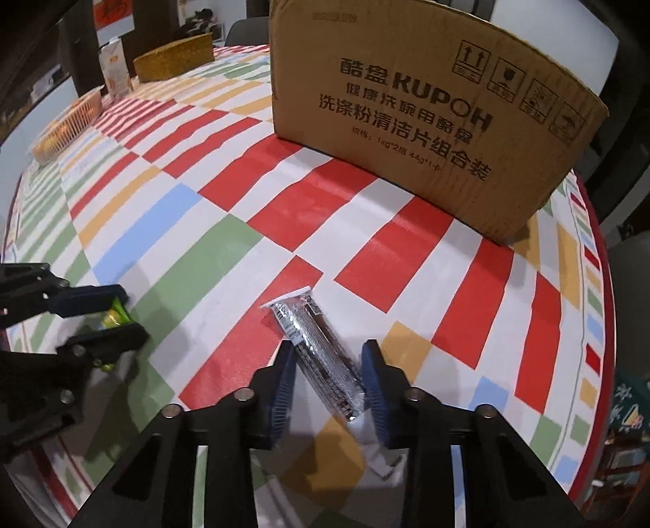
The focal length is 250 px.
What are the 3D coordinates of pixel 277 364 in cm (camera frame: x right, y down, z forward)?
(-2.1, 3.5, 9.8)

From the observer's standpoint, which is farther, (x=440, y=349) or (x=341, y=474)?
(x=440, y=349)

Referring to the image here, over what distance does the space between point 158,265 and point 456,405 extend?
20.9 cm

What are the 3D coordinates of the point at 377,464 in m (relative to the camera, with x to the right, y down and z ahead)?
(0.025, 0.095, 0.102)

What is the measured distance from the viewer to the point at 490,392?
0.395 ft

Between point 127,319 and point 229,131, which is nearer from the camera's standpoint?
point 127,319

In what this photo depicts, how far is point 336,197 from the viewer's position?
179 mm

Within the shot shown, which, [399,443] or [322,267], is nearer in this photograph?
[399,443]

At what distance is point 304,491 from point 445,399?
9.2cm

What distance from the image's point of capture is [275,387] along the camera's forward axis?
83mm

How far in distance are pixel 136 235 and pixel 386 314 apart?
19.4cm

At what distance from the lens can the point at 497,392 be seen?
0.120 metres

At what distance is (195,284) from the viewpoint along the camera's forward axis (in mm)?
140

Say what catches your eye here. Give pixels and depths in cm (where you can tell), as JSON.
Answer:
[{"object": "brown block", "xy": [175, 61]}, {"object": "long silver snack bar", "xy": [315, 349], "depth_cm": 12.0}, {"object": "white carton", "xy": [116, 71]}, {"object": "wire basket", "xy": [65, 130]}]

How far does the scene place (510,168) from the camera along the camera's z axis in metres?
0.116

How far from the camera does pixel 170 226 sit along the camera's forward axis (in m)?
0.159

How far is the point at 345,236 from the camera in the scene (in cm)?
16.3

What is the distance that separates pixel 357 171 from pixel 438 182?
6.7 cm
